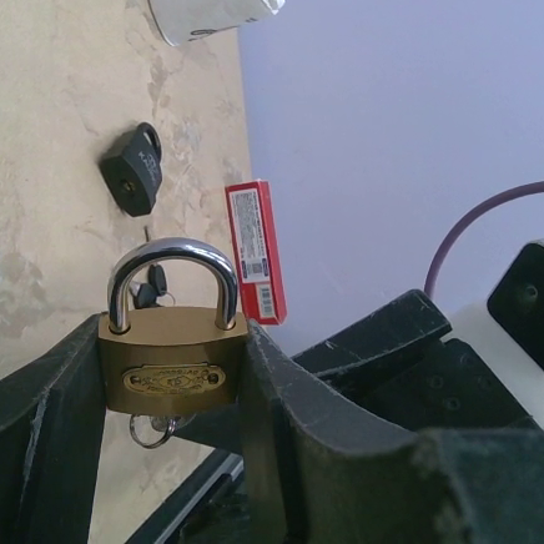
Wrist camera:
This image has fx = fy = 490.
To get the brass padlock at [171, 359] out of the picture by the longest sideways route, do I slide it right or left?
Right.
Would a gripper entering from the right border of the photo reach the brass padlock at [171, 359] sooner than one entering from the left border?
No.
